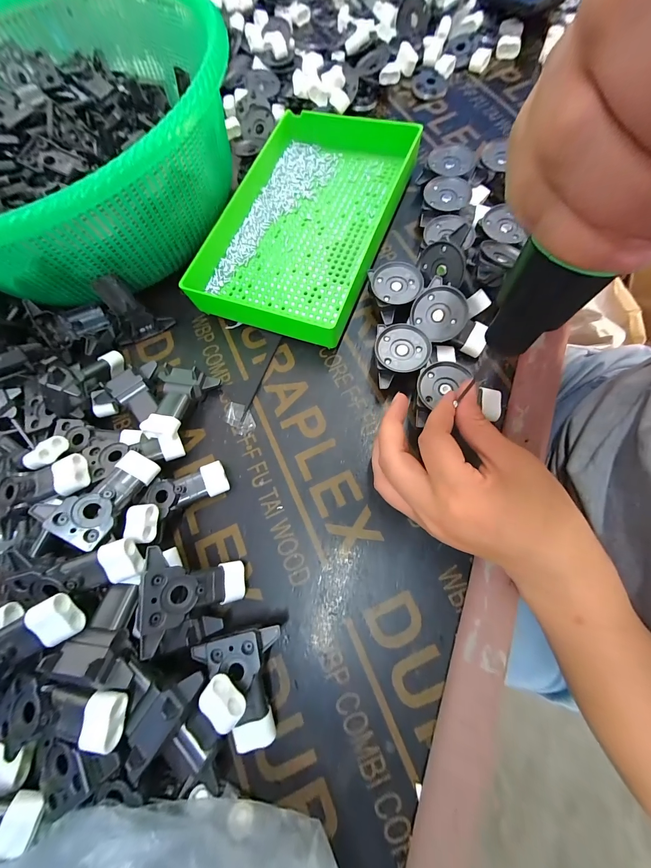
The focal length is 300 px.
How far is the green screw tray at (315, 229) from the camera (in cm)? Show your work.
Edges: (344, 116), (253, 327)
True size ≈ 22.8 cm
Size in pixels = √((344 - 253)² + (327 - 116)²) = 230 px
Distance = focal length × true size / size in pixels = 300 × 22.8 / 230 = 29.7 cm
